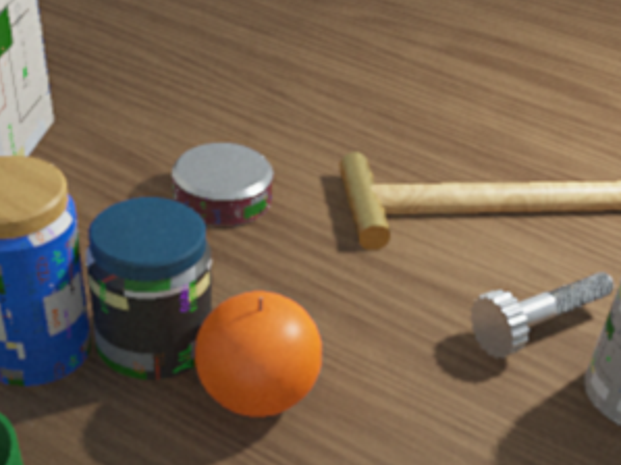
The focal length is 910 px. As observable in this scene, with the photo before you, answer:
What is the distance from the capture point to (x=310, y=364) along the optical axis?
0.574 m

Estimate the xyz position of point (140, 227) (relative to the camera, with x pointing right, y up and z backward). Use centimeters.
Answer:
(-11.0, 0.3, -59.0)

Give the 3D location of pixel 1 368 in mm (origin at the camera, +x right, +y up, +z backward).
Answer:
(-204, -90, -595)

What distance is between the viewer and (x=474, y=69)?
1044mm

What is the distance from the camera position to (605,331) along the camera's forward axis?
608 mm

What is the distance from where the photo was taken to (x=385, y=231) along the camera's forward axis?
0.749 m

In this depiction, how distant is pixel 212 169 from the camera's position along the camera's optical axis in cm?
77.8

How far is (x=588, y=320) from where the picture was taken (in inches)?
27.79

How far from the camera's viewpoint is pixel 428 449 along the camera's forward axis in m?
0.589

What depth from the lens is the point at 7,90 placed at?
0.780 m

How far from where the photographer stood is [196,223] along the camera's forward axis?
598 millimetres

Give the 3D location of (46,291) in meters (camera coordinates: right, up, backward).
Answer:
(-0.164, -0.037, -0.565)
